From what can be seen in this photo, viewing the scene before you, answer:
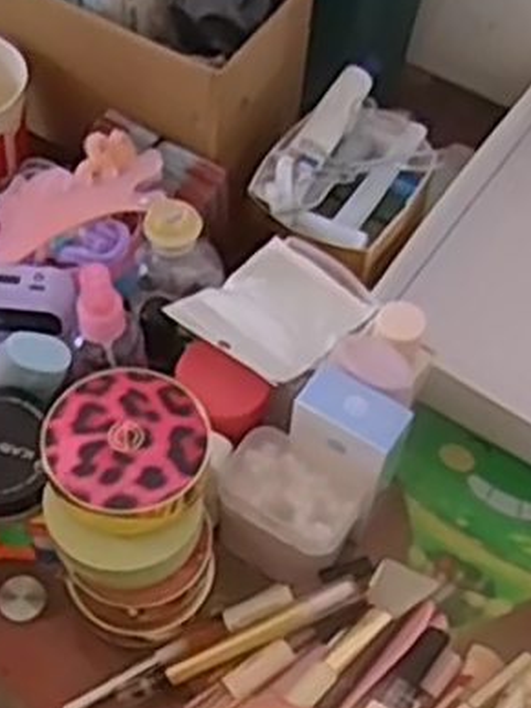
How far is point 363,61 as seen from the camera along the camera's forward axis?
2.102 ft

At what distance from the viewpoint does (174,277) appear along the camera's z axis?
0.604 meters

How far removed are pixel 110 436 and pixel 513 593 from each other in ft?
0.783

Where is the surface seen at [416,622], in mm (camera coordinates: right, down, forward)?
(73, 130, 525)

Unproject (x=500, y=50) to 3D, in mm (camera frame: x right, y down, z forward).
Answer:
(146, -190, 725)

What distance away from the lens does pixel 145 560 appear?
0.479 meters

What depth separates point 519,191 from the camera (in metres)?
0.721

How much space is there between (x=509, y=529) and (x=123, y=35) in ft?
1.127

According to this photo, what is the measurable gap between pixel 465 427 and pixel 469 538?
6.7cm

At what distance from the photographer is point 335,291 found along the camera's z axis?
582 millimetres

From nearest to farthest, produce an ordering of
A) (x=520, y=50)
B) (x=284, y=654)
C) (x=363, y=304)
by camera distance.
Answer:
(x=284, y=654)
(x=363, y=304)
(x=520, y=50)

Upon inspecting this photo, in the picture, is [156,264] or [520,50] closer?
[156,264]

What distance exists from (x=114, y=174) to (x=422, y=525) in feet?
0.828

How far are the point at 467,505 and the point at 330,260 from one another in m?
0.153

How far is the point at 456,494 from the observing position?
0.604m

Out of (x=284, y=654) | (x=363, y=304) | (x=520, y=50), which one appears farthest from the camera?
(x=520, y=50)

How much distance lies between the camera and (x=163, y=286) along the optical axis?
59.9 cm

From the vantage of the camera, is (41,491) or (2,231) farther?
(2,231)

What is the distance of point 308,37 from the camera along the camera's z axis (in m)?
0.650

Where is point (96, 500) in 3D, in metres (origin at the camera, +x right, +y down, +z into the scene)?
(-0.073, 0.063, 0.459)

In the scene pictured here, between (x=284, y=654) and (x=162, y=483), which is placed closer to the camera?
(x=162, y=483)

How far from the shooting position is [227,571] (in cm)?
56.9
